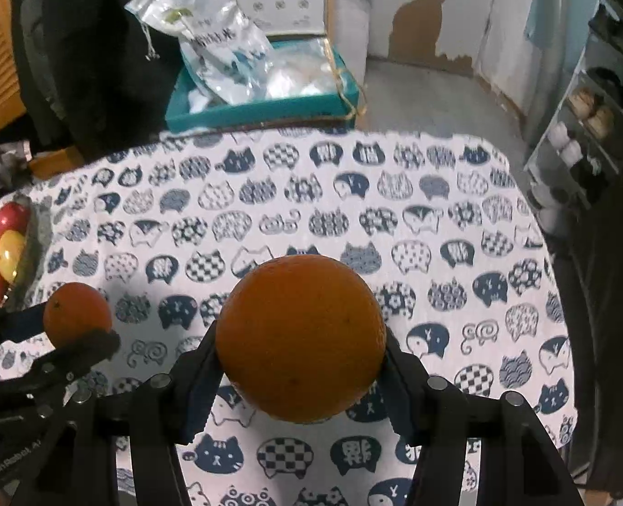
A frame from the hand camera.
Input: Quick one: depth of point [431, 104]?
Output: 1069 mm
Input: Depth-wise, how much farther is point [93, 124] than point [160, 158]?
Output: 135 mm
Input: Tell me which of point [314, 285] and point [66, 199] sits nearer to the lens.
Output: point [314, 285]
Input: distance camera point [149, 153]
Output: 317 mm
